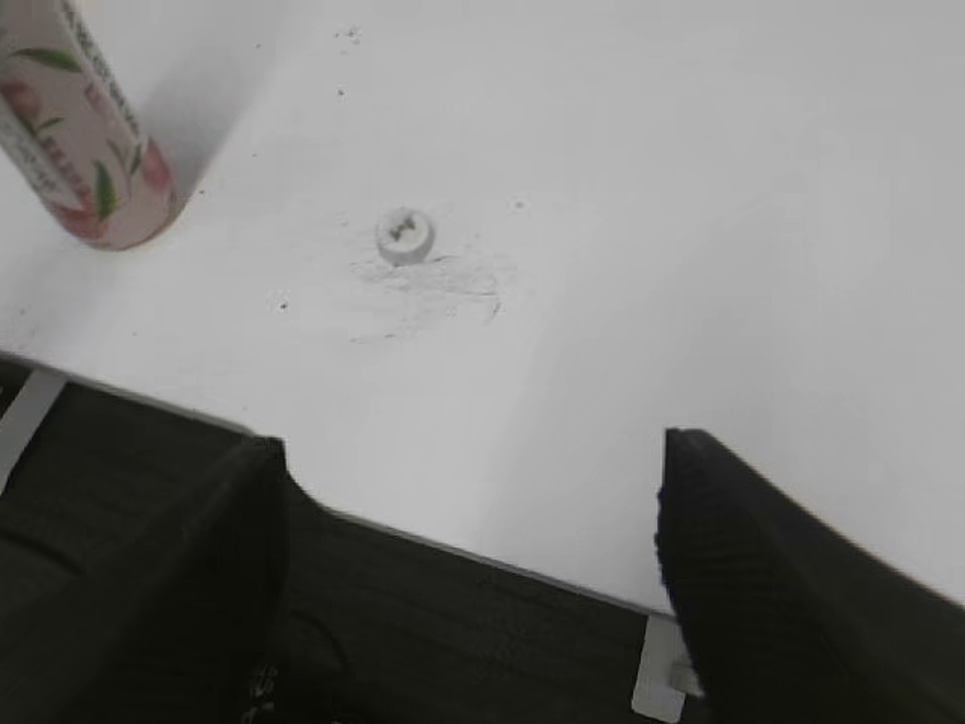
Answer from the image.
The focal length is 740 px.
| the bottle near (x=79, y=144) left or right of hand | left |
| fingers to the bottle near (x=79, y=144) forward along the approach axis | 10 in |
